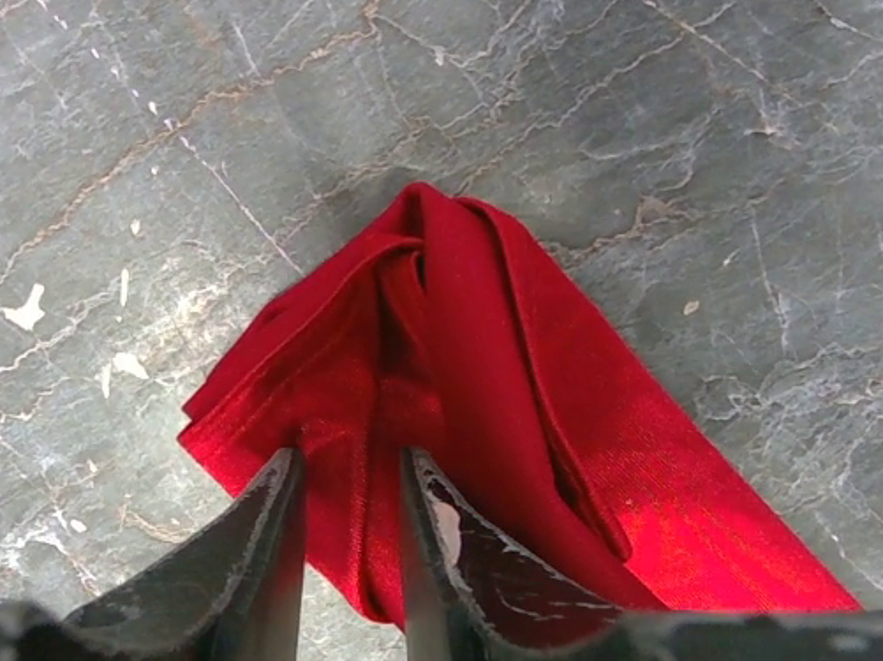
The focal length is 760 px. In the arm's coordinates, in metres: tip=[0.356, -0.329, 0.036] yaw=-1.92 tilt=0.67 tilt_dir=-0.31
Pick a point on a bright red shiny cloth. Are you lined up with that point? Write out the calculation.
Bright red shiny cloth: at (437, 344)
Spot straight below the gripper: (350, 461)
Offset right in the image ≈ 0.017 m
Offset up in the image ≈ 0.024 m
Image right, in the arm's axes = (cos(yaw), sin(yaw)) = (cos(-1.92), sin(-1.92)) = (-0.342, -0.940)
Image up, in the arm's axes = (-sin(yaw), cos(yaw)) = (0.940, -0.342)
Move = offset right × image right + offset up × image up = 0.017 × (-0.342, -0.940) + 0.024 × (0.940, -0.342) = (0.017, -0.024) m
Goal = tip + move = (0.356, -0.329) + (0.017, -0.024) = (0.373, -0.353) m
Distance to move = √(0.017² + (-0.024)²) = 0.029 m
Lined up (within 0.02 m)? 0.029 ≥ 0.02, so no
